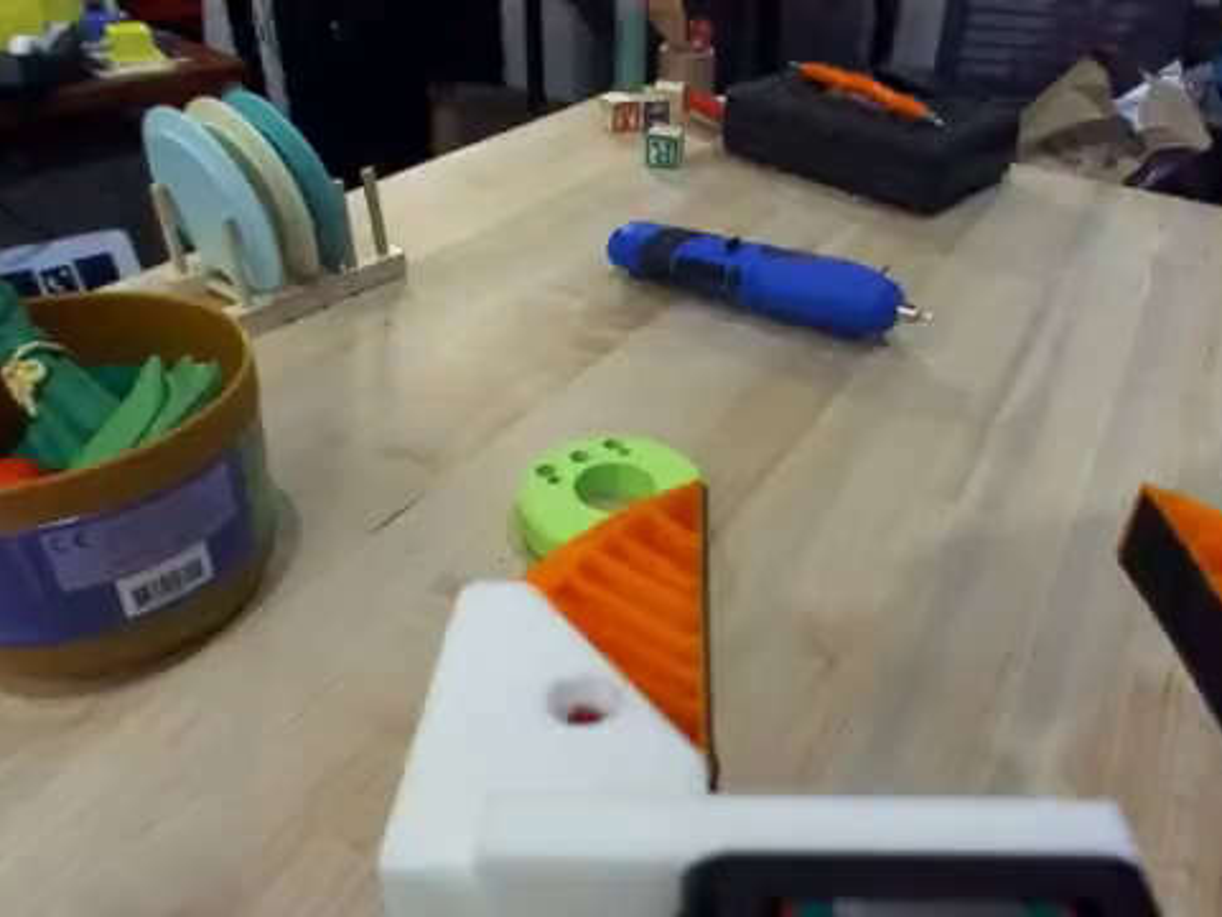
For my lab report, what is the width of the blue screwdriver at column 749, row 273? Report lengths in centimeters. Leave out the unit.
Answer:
4.5
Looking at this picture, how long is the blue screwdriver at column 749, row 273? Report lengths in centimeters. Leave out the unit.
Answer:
21.8
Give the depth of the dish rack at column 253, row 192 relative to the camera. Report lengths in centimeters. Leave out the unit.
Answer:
52.0
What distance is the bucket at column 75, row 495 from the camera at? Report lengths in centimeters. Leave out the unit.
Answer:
29.2
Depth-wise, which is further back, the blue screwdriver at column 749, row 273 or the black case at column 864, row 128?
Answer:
black case
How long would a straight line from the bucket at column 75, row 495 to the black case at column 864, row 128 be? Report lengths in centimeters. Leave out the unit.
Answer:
66.3
